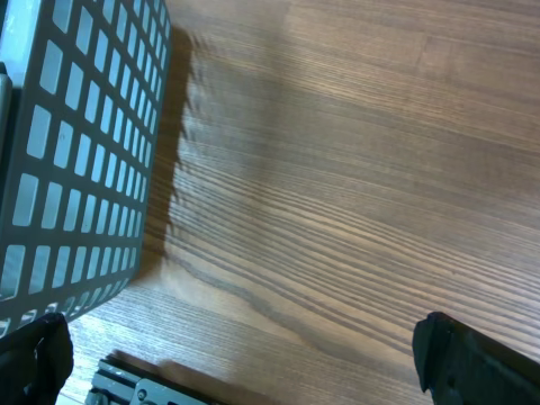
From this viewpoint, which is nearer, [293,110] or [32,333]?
[32,333]

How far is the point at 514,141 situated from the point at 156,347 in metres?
0.449

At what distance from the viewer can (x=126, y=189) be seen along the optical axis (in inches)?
12.58

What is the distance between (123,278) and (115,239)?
0.197 ft

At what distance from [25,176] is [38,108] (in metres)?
0.035

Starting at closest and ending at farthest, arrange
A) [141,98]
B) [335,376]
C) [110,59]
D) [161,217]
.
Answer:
[110,59] < [141,98] < [335,376] < [161,217]

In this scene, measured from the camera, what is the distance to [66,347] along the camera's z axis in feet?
0.300

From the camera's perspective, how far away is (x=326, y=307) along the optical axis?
39.1cm

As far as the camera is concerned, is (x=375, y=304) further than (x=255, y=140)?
No

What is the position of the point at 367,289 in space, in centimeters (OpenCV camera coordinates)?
(10.2, 9.2, 39.1)

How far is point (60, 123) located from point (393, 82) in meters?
0.356

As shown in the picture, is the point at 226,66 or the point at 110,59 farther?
the point at 226,66

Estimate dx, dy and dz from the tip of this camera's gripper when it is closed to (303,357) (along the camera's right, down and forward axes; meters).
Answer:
(0.041, 0.128, 0.289)

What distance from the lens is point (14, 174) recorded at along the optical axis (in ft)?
0.538

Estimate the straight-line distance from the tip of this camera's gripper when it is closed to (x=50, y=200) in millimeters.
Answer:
161

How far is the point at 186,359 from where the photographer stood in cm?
39.0

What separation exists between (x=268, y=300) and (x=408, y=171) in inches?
8.19

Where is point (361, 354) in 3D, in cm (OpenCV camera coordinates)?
(9.4, 15.8, 38.2)

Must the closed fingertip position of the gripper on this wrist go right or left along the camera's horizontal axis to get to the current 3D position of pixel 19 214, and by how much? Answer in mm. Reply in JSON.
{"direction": "left", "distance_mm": 118}

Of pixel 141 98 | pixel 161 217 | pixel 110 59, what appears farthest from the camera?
pixel 161 217

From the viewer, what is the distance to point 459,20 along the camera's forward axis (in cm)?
43.2

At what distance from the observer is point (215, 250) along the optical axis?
406mm

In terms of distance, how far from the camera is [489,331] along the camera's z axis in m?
0.378

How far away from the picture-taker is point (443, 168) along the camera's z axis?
406mm

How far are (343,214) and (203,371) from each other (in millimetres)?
228

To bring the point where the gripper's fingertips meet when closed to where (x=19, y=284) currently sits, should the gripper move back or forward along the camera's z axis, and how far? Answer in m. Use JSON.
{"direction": "forward", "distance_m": 0.085}

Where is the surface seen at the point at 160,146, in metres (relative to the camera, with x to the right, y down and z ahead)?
(-0.131, -0.066, 0.428)
